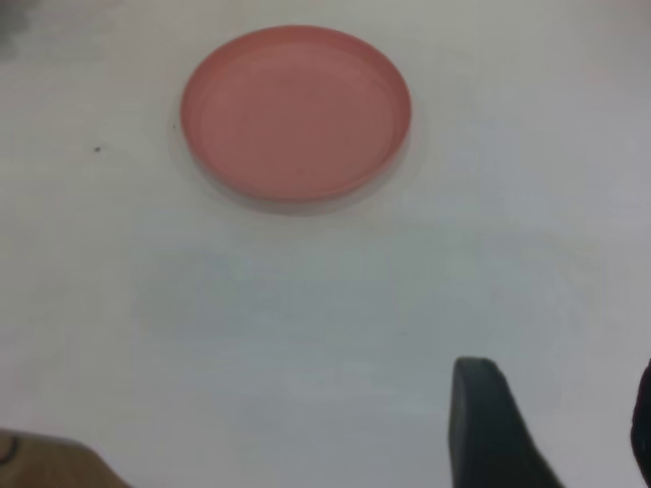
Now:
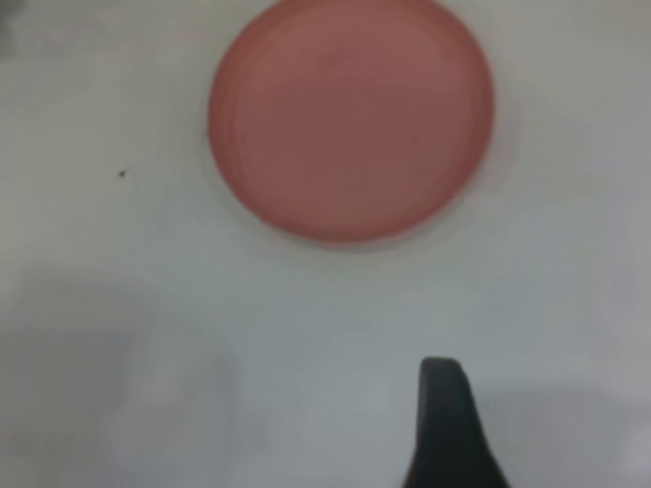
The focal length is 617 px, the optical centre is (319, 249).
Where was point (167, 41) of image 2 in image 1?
[149, 60]
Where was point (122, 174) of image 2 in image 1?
[97, 149]
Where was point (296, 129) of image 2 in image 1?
[253, 125]
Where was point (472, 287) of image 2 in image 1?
[393, 245]
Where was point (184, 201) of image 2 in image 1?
[152, 172]
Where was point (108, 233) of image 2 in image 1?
[79, 192]
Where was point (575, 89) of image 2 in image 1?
[472, 117]
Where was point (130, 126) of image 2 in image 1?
[110, 116]
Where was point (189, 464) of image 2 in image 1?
[135, 377]
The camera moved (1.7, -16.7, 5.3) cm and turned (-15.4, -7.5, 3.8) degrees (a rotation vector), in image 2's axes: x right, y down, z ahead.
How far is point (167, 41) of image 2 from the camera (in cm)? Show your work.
Same point in image 1: (149, 60)
Lens distortion: small
Corrected for the turn = (149, 60) rotated by (15.4, 7.5, -3.8) degrees = (199, -123)
Shift in y = -123 - 41 = -164 px
Pixels from centre = -123 - 249 = -372 px
Depth = (focal length * move down - pixels from centre * move ahead) / shift = (617 * (-16.7) - (-372) * 5.3) / (-164) = (-10303.9 - (-1971.6)) / (-164) = -8332.3 / (-164) = 50.8 cm
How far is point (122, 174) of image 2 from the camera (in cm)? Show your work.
Same point in image 1: (97, 149)
Lens distortion: small
Corrected for the turn = (97, 149) rotated by (15.4, 7.5, -3.8) degrees = (159, -12)
Shift in y = -12 - 174 = -186 px
Pixels from centre = -12 - 249 = -261 px
Depth = (focal length * move down - pixels from centre * move ahead) / shift = (617 * (-16.7) - (-261) * 5.3) / (-186) = (-10303.9 - (-1383.3)) / (-186) = -8920.6 / (-186) = 48.0 cm
